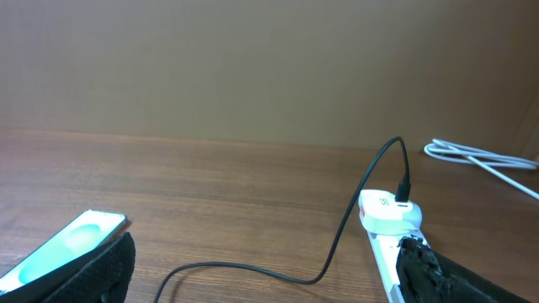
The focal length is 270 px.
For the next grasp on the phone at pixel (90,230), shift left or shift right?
left

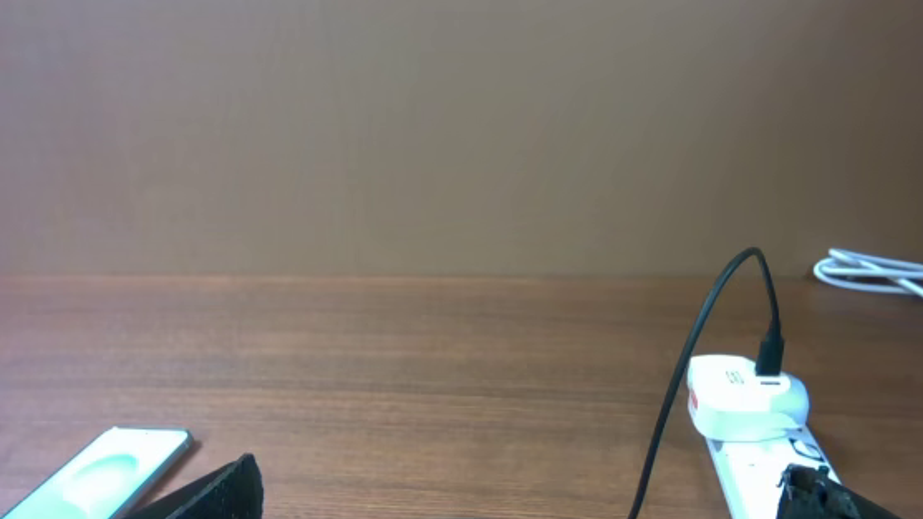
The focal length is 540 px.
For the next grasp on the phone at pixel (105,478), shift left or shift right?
left

